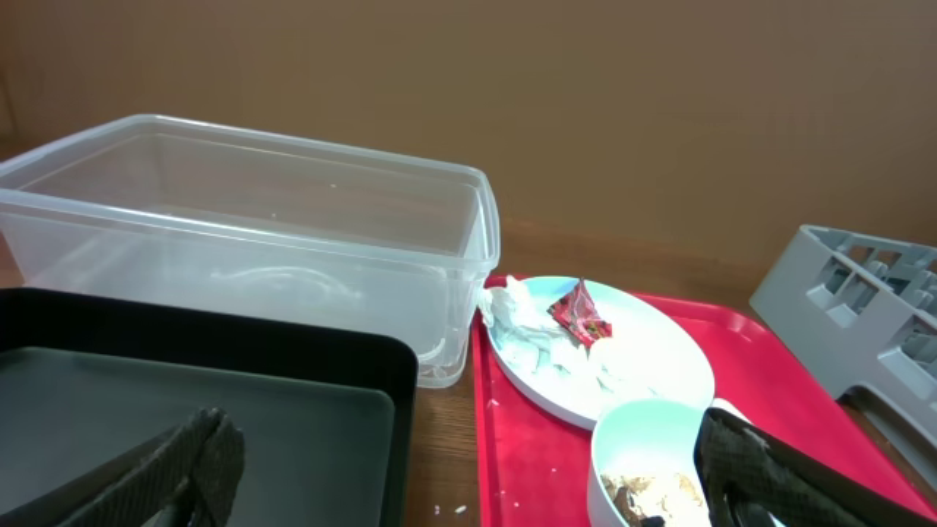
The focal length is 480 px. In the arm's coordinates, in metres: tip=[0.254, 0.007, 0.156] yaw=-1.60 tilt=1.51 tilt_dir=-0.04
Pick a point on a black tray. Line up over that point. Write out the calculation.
Black tray: pixel (220, 395)
Where the gripper would land: below the image
Gap right in the image: about -0.126 m
Gap up in the image: about 0.148 m
Image right, in the arm's axes = (cos(yaw), sin(yaw)) = (cos(-1.60), sin(-1.60)) = (-0.029, -1.000)
Image up, in the arm's axes = (-sin(yaw), cos(yaw)) = (1.000, -0.029)
Move = gap right * image right + gap up * image up = -0.126 * (-0.029, -1.000) + 0.148 * (1.000, -0.029) = (0.152, 0.122) m
New position = tip + move = (0.254, 0.007) + (0.152, 0.122) = (0.406, 0.129) m
Distance to move = sqrt(0.152^2 + 0.122^2) = 0.195 m
Lined up before moving (within 0.02 m)? 0.195 >= 0.02, so no
